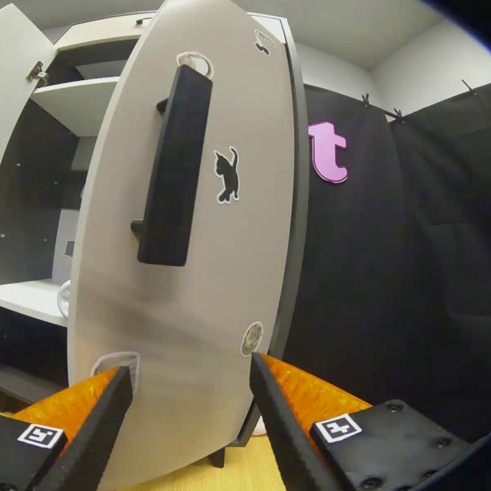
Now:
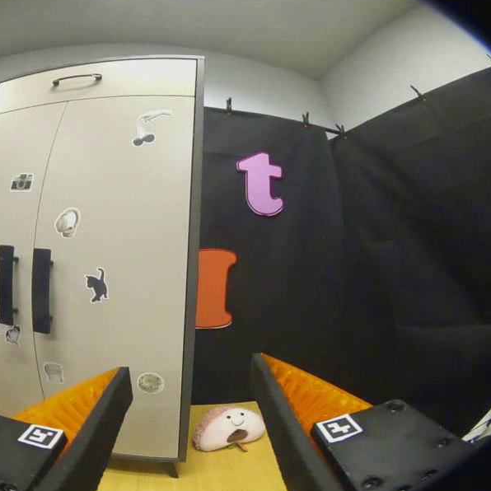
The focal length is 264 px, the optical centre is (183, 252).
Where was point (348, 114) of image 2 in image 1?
[401, 102]
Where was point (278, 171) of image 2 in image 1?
[342, 142]
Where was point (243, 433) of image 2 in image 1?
hidden
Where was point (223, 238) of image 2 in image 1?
hidden
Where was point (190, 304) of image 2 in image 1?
[304, 233]
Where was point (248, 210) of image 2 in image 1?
[315, 175]
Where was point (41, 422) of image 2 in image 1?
on the gripper
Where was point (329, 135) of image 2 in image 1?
[388, 118]
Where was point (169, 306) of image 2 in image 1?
[281, 232]
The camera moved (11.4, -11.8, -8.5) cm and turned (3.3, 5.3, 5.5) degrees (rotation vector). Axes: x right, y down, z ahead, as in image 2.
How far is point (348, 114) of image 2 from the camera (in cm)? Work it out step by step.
Same point in image 1: (401, 102)
Lens distortion: too large to triangulate
Estimated depth ≈ 142.9 cm
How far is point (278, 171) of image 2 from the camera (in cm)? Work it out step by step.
Same point in image 1: (342, 142)
Lens distortion: too large to triangulate
Estimated depth ≈ 98.2 cm
